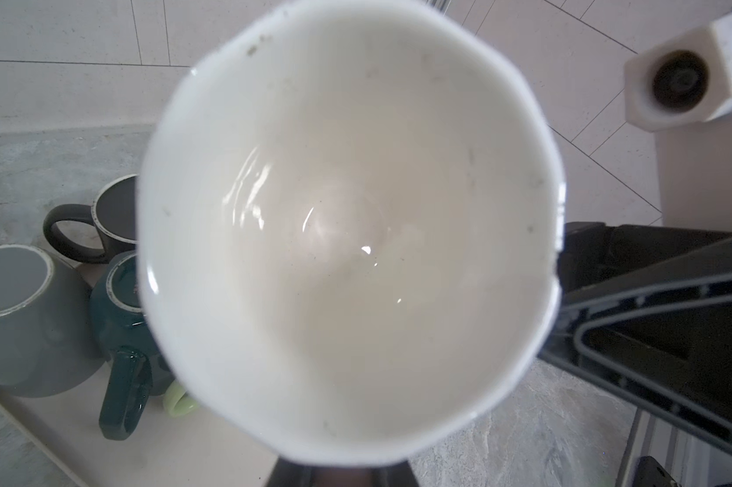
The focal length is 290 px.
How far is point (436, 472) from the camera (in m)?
0.299
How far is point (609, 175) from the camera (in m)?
0.505
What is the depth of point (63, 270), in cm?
20.3
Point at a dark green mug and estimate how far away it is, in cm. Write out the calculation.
Position in the image: (141, 378)
Opposite edges: (124, 253), (138, 422)
Span in the image = sqrt((138 - 124)**2 + (422 - 253)**2) = 170 px
Real span ~ 12.1 cm
Depth = focal length * real span / span in the image = 290 * 12.1 / 170 = 20.6 cm
